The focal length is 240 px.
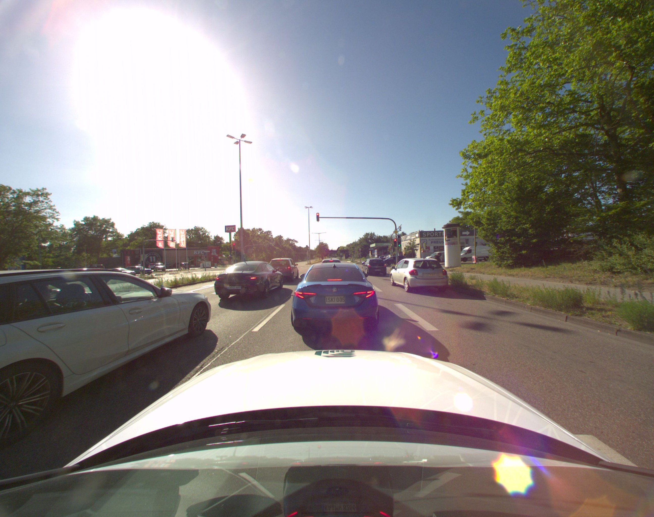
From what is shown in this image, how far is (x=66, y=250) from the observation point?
7513 centimetres

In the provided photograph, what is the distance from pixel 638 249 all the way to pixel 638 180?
375cm

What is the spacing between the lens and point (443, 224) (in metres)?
22.8

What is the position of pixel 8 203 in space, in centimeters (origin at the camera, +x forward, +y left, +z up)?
(2083, 2751, 453)

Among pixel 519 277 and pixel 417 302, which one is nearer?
pixel 417 302

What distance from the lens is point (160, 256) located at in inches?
2669

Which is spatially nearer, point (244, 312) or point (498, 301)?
point (244, 312)

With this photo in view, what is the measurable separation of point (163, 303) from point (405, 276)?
925 cm

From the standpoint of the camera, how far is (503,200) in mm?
14557

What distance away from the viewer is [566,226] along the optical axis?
43.7 feet

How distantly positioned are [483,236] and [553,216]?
11.9 ft

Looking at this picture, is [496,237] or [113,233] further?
[113,233]

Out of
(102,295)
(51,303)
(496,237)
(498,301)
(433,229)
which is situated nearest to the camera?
(51,303)

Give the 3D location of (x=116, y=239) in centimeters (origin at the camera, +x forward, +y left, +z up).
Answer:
(7977, 6995, 558)

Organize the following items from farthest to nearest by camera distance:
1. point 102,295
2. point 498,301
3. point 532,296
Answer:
1. point 498,301
2. point 532,296
3. point 102,295

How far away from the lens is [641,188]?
992cm

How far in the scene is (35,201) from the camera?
21.5 metres

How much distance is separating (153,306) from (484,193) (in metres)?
16.1

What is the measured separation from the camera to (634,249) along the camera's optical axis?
944 centimetres

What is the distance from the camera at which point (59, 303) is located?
2.52 metres

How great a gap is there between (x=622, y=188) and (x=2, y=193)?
3987cm

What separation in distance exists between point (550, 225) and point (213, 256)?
74982 mm

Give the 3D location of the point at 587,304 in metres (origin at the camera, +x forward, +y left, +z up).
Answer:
(6.23, -6.53, -1.20)
